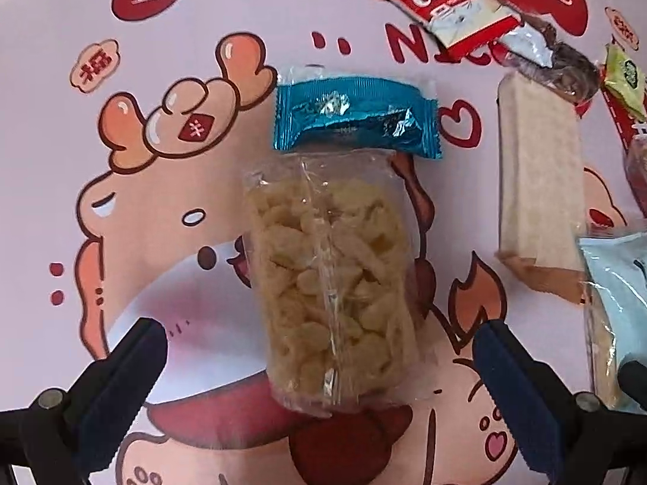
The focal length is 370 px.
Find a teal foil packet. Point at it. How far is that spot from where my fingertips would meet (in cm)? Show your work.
Where the fingertips would meet: pixel (314, 314), depth ≈ 13.1 cm
Teal foil packet: pixel (354, 117), depth ≈ 15.7 cm
Forward = object depth - fingertip depth = 15.7 - 13.1 = 2.6 cm
Right of the fingertips ≈ 1.8 cm
Down from the fingertips ≈ -8.0 cm
Distance = √(forward² + right² + down²) = √(2.6² + 1.8² + (-8.0)²) = 8.6 cm
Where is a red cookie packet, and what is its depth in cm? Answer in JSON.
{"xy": [443, 1], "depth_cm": 18.5}
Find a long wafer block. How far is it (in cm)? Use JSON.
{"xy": [541, 179], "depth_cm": 16.5}
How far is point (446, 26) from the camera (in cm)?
18.2
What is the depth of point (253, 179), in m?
0.167
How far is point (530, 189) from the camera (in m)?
0.163
